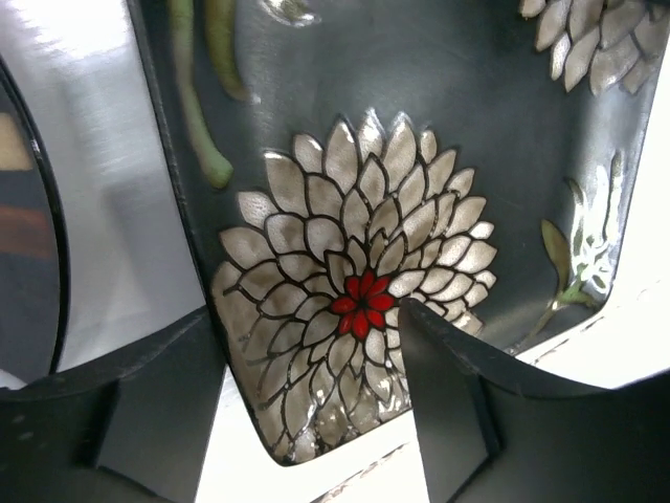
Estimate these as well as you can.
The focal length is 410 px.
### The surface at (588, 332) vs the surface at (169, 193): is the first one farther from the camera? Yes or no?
yes

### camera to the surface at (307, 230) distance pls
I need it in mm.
The camera is 141 mm from the surface at (307, 230).

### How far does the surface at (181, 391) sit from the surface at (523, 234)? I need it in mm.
It's about 161 mm.

